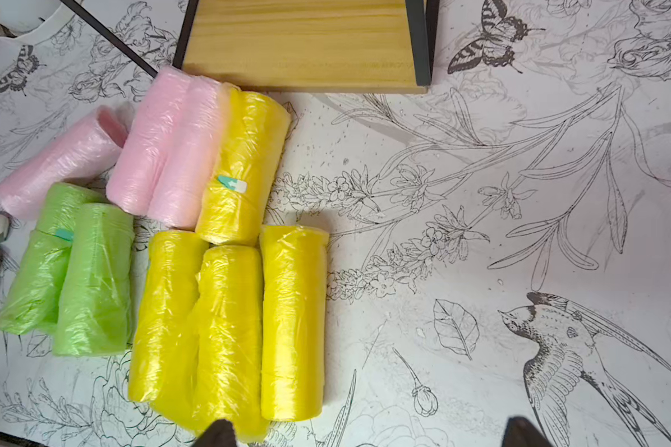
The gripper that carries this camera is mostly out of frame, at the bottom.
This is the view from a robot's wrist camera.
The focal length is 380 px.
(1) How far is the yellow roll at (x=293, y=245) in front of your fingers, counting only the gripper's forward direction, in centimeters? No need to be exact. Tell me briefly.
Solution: About 21 cm.
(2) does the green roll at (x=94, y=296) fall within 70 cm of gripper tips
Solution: Yep.
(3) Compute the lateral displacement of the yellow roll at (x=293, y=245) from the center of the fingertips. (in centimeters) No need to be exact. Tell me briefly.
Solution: Estimate: 6 cm to the left.
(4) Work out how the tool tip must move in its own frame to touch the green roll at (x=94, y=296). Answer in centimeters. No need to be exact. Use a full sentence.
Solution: Move 25 cm to the left, 12 cm down and 22 cm forward.
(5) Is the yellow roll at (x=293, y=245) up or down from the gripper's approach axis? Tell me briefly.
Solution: Go down.
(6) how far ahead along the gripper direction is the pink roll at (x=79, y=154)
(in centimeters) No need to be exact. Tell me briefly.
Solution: About 32 cm along the axis.
